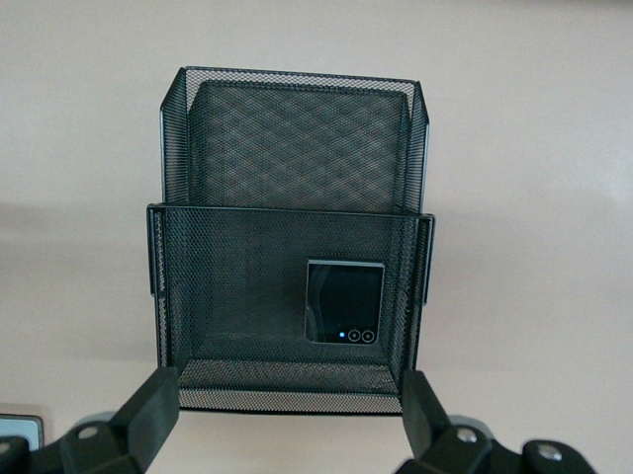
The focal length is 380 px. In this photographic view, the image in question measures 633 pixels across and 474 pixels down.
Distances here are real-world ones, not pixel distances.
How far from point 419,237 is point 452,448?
0.281 m

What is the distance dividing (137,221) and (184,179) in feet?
0.403

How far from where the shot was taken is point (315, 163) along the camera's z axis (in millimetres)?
476

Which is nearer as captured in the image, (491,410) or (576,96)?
(576,96)

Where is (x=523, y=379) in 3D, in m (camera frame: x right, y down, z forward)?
(0.294, 0.203, 0.546)

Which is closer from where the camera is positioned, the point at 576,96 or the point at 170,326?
the point at 170,326

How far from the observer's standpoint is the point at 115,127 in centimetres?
46.2

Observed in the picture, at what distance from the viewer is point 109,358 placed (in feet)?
1.702

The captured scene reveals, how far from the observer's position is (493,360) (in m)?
0.539

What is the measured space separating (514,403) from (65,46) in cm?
75.2

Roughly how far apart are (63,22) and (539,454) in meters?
0.577

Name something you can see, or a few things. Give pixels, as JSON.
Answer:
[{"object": "mesh basket", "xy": [287, 158]}]

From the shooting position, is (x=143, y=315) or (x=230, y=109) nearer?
(x=230, y=109)

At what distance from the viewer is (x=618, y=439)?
1.870ft

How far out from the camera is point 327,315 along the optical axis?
0.369 meters

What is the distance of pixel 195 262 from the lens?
0.495 m

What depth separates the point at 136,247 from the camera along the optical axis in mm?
491

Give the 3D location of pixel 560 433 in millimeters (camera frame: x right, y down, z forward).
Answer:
(359, 290, 565)
